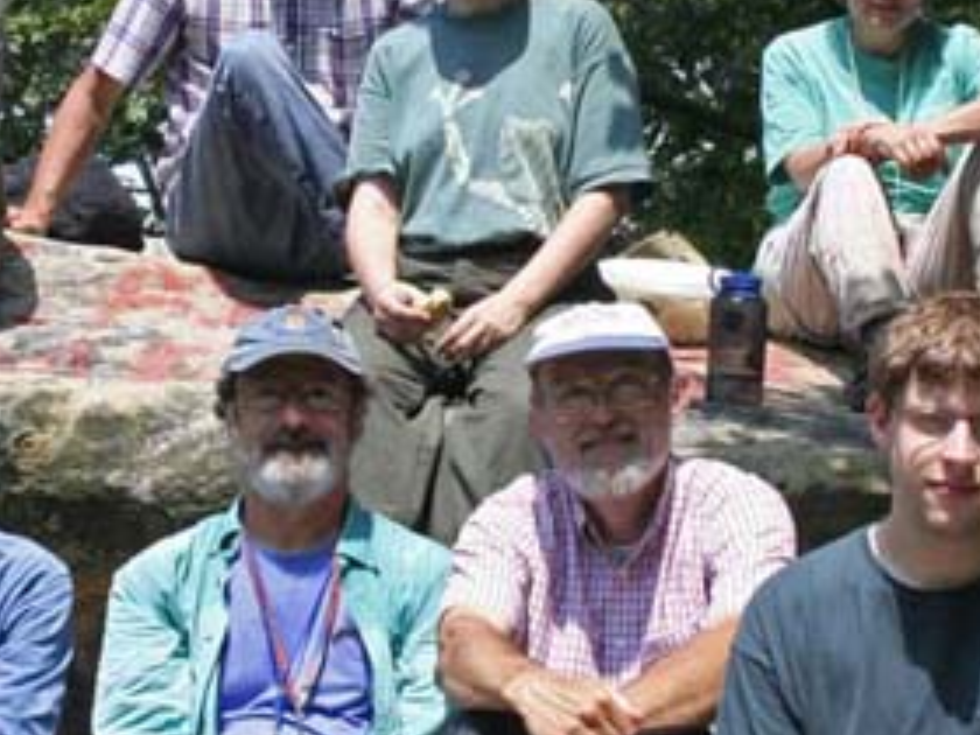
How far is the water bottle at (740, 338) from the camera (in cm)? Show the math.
Opposite edges: (742, 270), (732, 407)
Physical span ≈ 35.3 cm
Span in pixels = sqrt((742 - 732)^2 + (407 - 270)^2) = 137 px
Focal length ≈ 2820 px
Distance = focal length * physical span / span in pixels = 2820 * 35.3 / 137 = 726.6 cm
